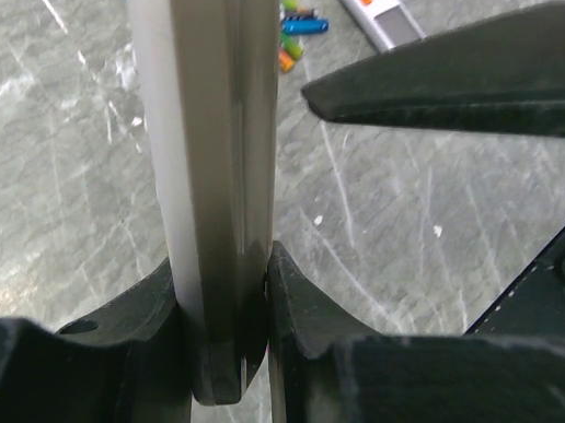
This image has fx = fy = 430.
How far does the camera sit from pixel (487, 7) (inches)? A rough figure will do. 18
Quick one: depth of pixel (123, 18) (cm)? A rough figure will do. 29
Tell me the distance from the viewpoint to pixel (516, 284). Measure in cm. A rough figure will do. 37
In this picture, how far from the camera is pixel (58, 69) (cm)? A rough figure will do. 26
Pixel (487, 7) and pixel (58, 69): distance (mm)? 430
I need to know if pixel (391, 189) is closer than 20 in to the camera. yes
